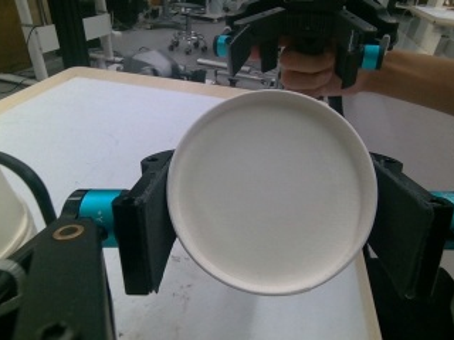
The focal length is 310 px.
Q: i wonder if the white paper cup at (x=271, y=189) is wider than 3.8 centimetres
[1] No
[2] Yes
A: [2]
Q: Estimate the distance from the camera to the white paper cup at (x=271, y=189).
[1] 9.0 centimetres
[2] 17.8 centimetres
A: [1]
